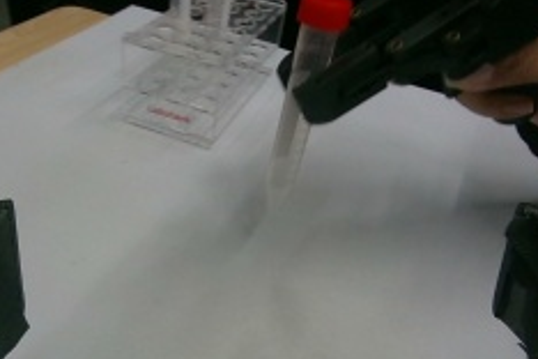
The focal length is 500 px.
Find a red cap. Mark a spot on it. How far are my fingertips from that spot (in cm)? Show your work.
Where the fingertips would meet: at (254, 236), depth ≈ 11.4 cm
Red cap: at (325, 12), depth ≈ 20.5 cm
Ahead = object depth - fingertip depth = 20.5 - 11.4 = 9.1 cm
Right of the fingertips ≈ 3.7 cm
Down from the fingertips ≈ -8.6 cm
Straight-line distance = sqrt(ahead^2 + right^2 + down^2) = sqrt(9.1^2 + 3.7^2 + (-8.6)^2) = 13.1 cm
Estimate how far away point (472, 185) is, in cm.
38.9
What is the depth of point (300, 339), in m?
0.267
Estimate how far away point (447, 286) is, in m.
0.305
